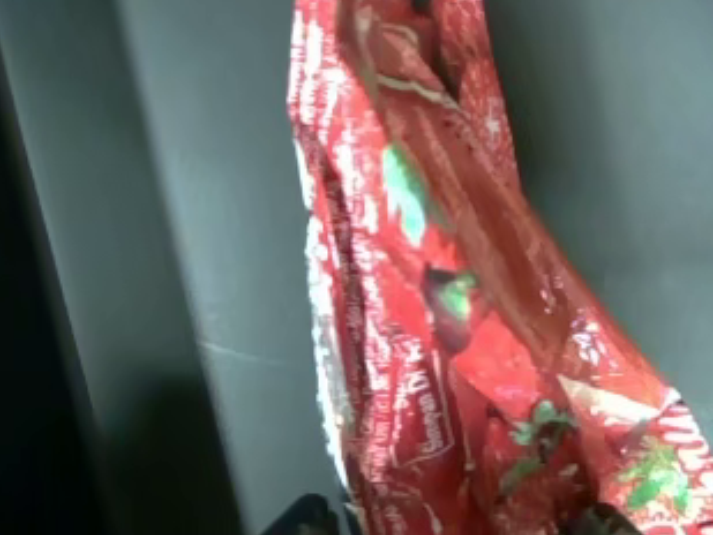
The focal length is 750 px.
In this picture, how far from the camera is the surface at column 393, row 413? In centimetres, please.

8.5 cm

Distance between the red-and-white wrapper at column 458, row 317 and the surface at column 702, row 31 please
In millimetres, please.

60 mm

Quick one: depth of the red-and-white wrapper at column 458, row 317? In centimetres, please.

8.3 cm

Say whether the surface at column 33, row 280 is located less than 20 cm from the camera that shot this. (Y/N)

Y

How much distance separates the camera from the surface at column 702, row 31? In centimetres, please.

10.4 cm

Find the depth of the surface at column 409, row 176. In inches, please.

3.2 in

